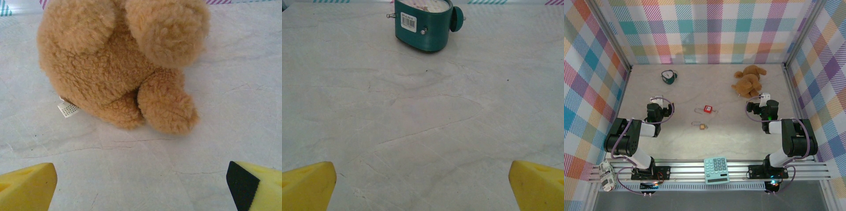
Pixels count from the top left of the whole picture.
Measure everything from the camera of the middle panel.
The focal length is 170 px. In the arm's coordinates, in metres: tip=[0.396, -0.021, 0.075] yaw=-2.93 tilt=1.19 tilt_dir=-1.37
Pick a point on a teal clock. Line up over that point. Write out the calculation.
Teal clock: at (425, 24)
Going straight down, the gripper lands at: (420, 199)
Error right in the image ≈ 0.007 m
Error up in the image ≈ 0.194 m
Image right, in the arm's axes = (cos(yaw), sin(yaw)) = (cos(-2.93), sin(-2.93)) = (-0.978, -0.210)
Image up, in the arm's axes = (-sin(yaw), cos(yaw)) = (0.210, -0.978)
Move = error right × image right + error up × image up = 0.007 × (-0.978, -0.210) + 0.194 × (0.210, -0.978) = (0.034, -0.191) m
Target = tip + move = (0.396, -0.021) + (0.034, -0.191) = (0.430, -0.212) m
Length of the move = √(0.034² + (-0.191)²) = 0.194 m
Lined up already (within 0.02 m)? 0.194 ≥ 0.02, so no
